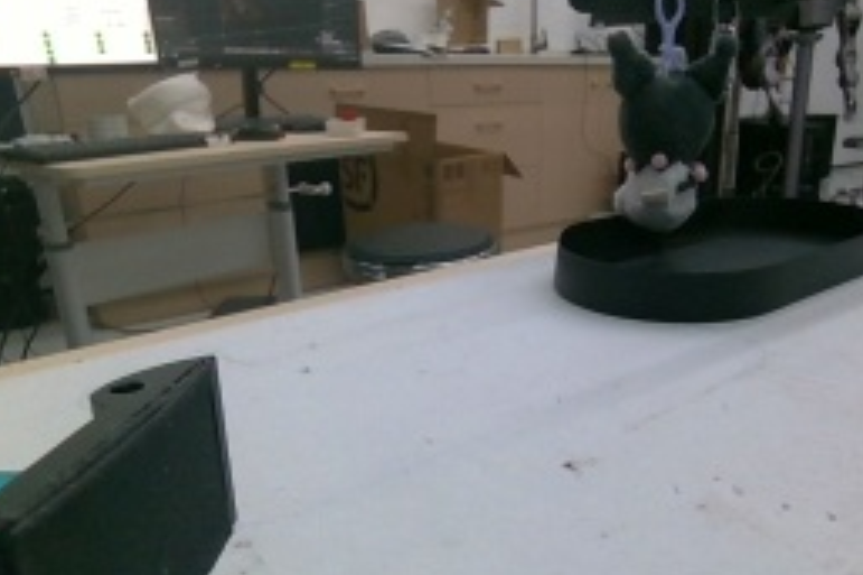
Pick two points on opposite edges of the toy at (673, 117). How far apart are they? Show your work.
True span ~ 11.4 cm
Edges: (673, 55), (673, 226)
Apparent span = 226 - 55 = 171 px
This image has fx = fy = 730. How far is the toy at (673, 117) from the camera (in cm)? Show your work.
Depth = focal length * true span / apparent span = 730 * 11.4 / 171 = 48.7 cm
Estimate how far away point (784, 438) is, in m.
0.283
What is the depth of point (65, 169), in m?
1.262
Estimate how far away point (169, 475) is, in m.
0.078
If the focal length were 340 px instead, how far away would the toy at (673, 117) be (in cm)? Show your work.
Depth = focal length * true span / apparent span = 340 * 11.4 / 171 = 22.7 cm
